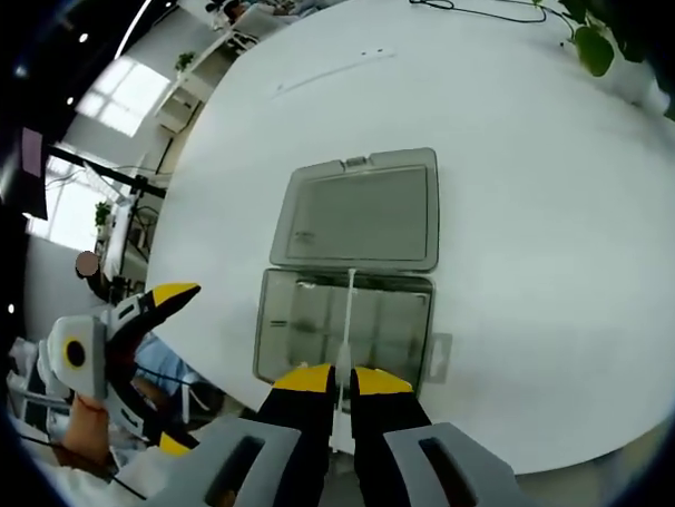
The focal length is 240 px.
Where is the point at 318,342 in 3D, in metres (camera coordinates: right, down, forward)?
(-0.021, 0.092, 0.231)

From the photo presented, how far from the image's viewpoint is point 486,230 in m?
0.18

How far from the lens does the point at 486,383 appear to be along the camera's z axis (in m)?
0.15

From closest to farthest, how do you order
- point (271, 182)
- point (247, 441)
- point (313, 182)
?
point (247, 441) < point (313, 182) < point (271, 182)

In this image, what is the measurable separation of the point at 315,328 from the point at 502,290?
18.5 cm

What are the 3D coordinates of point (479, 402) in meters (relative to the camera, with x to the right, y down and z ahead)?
(0.122, 0.128, 0.145)

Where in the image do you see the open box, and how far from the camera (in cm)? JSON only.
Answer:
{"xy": [310, 312], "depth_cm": 24.4}

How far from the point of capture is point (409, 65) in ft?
0.86

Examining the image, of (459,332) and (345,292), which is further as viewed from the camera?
(345,292)

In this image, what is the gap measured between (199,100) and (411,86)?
5.08 metres

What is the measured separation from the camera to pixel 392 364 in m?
0.19

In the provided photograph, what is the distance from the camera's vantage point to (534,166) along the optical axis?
0.16 m

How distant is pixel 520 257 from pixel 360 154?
20.7 centimetres

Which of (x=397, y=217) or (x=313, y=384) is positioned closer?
(x=313, y=384)

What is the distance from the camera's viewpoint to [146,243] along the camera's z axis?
2513 mm

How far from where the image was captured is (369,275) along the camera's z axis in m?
0.18

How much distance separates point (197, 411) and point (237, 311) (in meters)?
0.93

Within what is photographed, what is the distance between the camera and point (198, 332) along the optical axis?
0.35m
